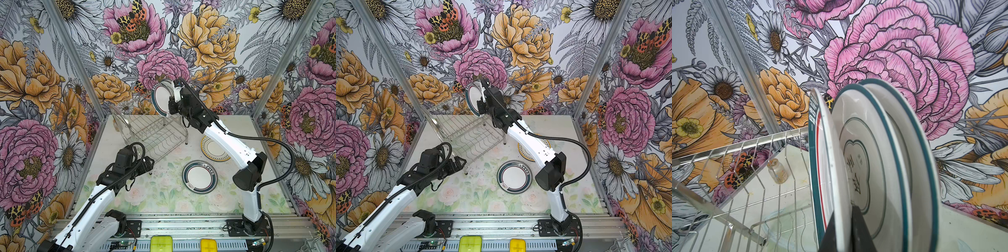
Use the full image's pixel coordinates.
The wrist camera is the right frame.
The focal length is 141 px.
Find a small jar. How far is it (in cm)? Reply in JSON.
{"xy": [777, 172], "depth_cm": 49.4}
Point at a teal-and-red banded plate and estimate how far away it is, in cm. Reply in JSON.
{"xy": [821, 164], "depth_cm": 17.9}
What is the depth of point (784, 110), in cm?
56.3
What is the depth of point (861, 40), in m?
0.304
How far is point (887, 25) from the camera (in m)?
0.270
